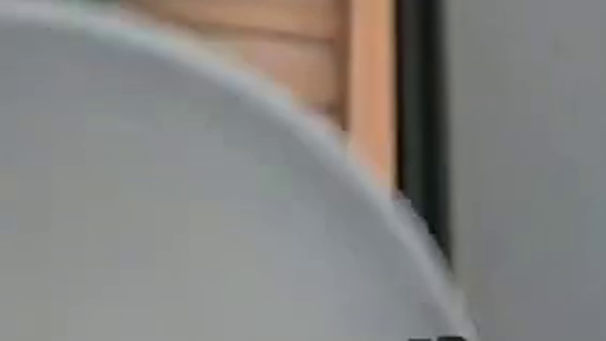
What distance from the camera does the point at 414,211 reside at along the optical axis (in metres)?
0.249

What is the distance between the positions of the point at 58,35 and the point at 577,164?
3.595 ft

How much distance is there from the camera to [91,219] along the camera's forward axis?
179 millimetres

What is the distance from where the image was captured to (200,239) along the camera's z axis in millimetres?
180

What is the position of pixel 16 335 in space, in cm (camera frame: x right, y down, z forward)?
(-7.4, 4.3, 18.2)

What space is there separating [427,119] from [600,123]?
101.1cm

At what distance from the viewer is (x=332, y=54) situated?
264mm

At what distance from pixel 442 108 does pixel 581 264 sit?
0.931 metres

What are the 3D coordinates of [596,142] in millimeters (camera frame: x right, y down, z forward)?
(499, -47, 1144)

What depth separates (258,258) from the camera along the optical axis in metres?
0.179

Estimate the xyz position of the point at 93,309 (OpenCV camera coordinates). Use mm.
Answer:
(-55, 37, 185)

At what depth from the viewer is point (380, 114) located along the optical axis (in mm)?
252

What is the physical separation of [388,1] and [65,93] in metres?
0.141

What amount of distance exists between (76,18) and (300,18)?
0.124 meters

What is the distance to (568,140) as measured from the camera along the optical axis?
1131 millimetres

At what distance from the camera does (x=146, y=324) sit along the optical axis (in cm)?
18.5

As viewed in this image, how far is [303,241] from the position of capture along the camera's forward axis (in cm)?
17.6
